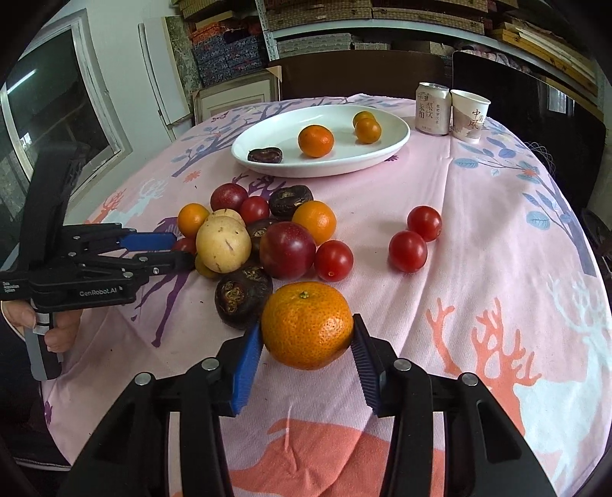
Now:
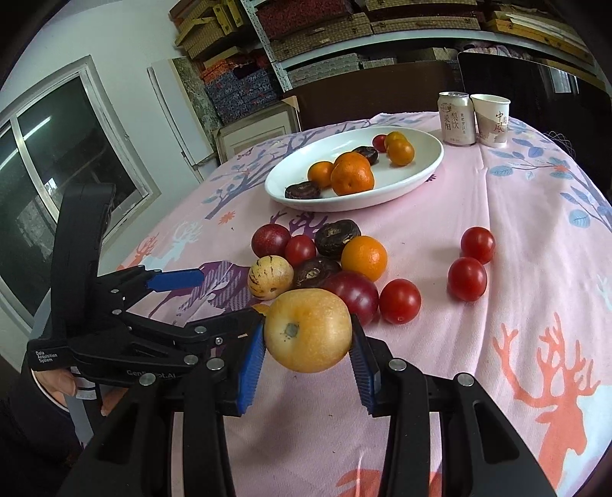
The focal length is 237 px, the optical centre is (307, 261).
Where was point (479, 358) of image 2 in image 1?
[411, 326]
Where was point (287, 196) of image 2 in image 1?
[249, 158]
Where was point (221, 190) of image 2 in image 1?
[190, 150]
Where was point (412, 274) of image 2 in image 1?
[356, 241]
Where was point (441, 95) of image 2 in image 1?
[421, 84]
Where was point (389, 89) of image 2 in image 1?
[376, 72]
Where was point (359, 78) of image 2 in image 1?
[347, 57]
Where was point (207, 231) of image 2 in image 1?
[172, 188]
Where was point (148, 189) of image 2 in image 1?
[120, 145]
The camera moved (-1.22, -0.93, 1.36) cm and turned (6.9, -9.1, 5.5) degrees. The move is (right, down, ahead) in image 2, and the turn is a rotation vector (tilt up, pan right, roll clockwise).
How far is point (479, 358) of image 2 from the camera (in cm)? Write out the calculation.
Same point in image 1: (411, 326)
Lens distortion: too large to triangulate
Depth by eye: about 10.7 cm
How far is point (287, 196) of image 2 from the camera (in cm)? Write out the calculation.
Same point in image 1: (249, 158)
Lens distortion: too large to triangulate
Depth by eye: about 27.9 cm
